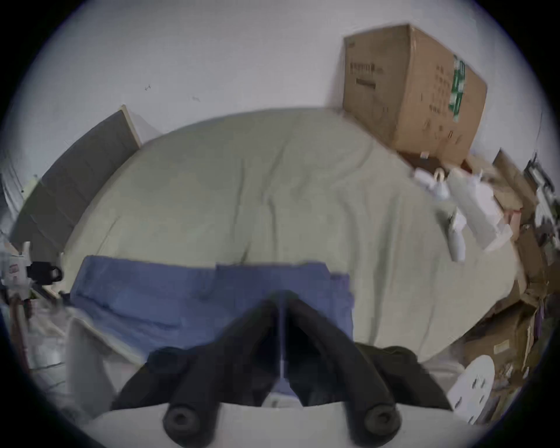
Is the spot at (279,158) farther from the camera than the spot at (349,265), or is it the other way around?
Comparing the spot at (349,265) and the spot at (279,158), the more distant object is the spot at (279,158).
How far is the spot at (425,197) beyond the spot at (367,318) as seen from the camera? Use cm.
The distance from the camera to the spot at (425,197) exceeds that to the spot at (367,318) by 13.8 cm.
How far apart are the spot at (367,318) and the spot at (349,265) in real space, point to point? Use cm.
The distance from the spot at (367,318) to the spot at (349,265) is 9.2 cm.
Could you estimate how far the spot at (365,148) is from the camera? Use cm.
In camera coordinates, the spot at (365,148) has a depth of 48.6 cm.
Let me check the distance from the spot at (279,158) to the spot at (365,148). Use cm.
The distance of the spot at (279,158) from the spot at (365,148) is about 30.8 cm.
